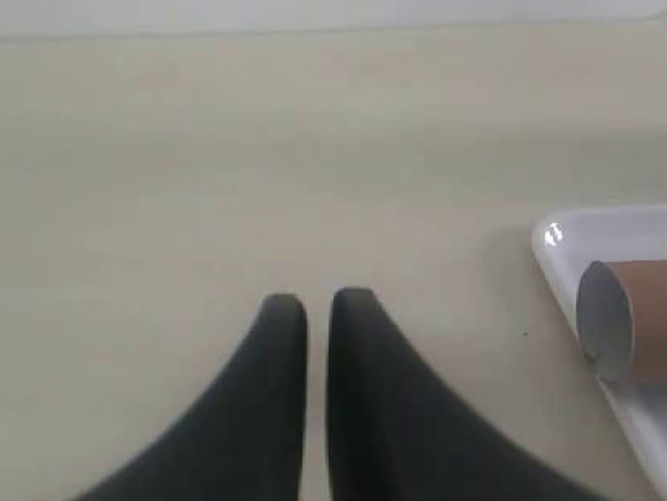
Looking at the point at (542, 202) and the point at (453, 469), what sits nearer the lens is the point at (453, 469).
The estimated distance from the point at (599, 187) to the point at (194, 114) is 26.3 cm.
The point at (542, 202) and the point at (109, 23) are 37.8 cm apart.
With the point at (259, 257) set to zero depth, the point at (96, 0) sits at 20.1 cm.
The distance of the point at (453, 469) from the point at (259, 257) is about 34.6 cm.
Measured from the camera, the farther of the point at (599, 187) and the point at (109, 23) is the point at (109, 23).
In this image, the depth of the point at (194, 114) is roughly 53.5 cm.
